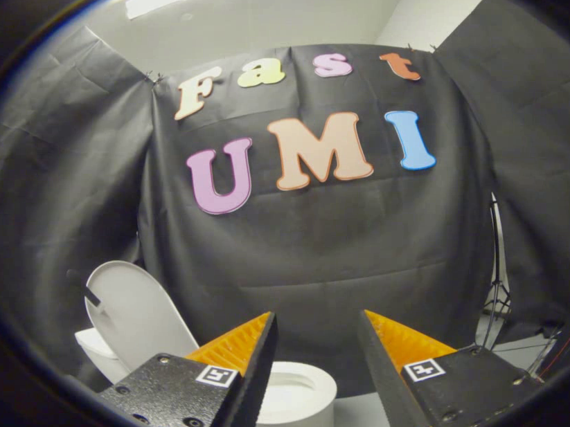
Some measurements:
### What depth would a depth sensor at the camera report for point (x=441, y=98)?
A) 118.2 cm B) 190.2 cm C) 73.5 cm D) 45.7 cm
C)

### What depth would a depth sensor at the camera report for the thin metal stand @ (x=497, y=291)?
A) 34.6 cm B) 61.4 cm
B)

### What depth would a depth sensor at the camera report for point (x=202, y=236)?
A) 151.2 cm B) 43.0 cm C) 80.7 cm D) 23.0 cm
C)

### What depth would a depth sensor at the camera report for the black cloth booth wall @ (x=327, y=235)?
A) 33.5 cm B) 72.7 cm
B)

### What depth would a depth sensor at the camera report for point (x=187, y=94)?
A) 183.1 cm B) 30.7 cm C) 55.7 cm D) 101.0 cm
D)

